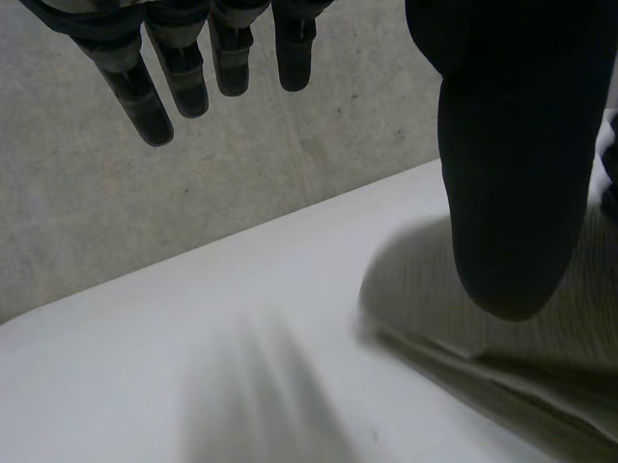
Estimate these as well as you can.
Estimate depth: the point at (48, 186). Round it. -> ~23 inches
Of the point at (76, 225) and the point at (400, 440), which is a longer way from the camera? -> the point at (76, 225)
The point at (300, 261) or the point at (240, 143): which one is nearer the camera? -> the point at (300, 261)
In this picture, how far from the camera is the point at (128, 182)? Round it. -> ~24 inches
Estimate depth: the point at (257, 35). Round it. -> ~25 inches
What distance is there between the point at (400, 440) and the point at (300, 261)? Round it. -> ~12 inches
